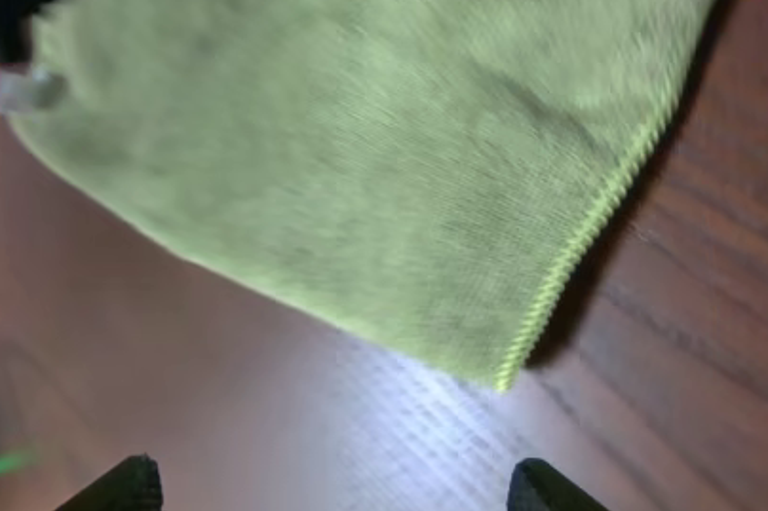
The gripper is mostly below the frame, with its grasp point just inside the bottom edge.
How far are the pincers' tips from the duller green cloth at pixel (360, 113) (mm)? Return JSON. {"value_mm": 137}
